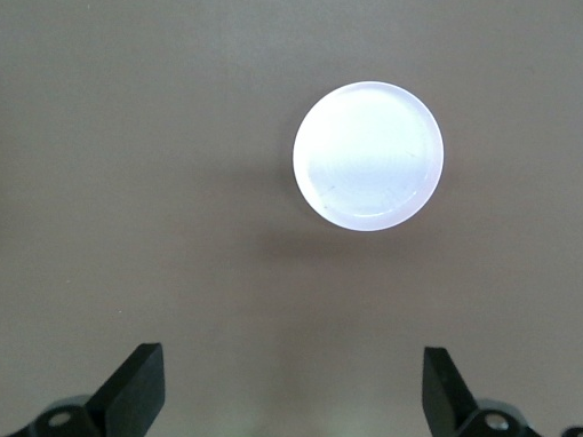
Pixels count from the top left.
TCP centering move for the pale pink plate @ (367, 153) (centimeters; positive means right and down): [6.6, -6.7]
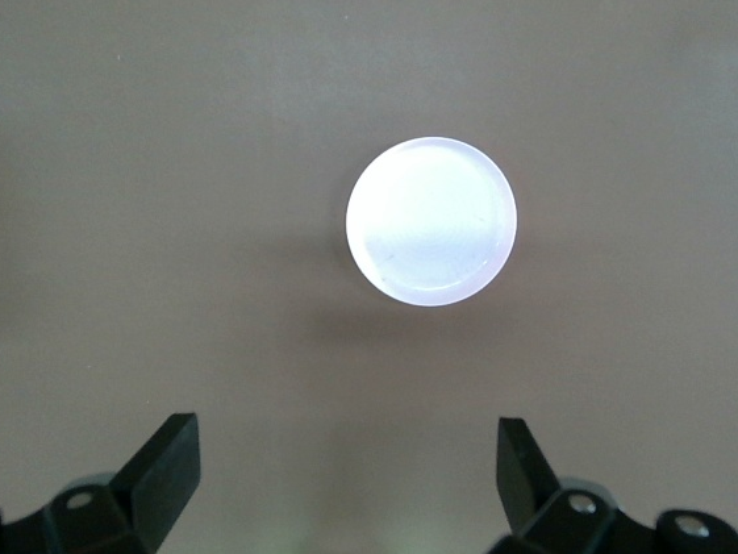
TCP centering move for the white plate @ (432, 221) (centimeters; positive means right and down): [6.6, -3.8]
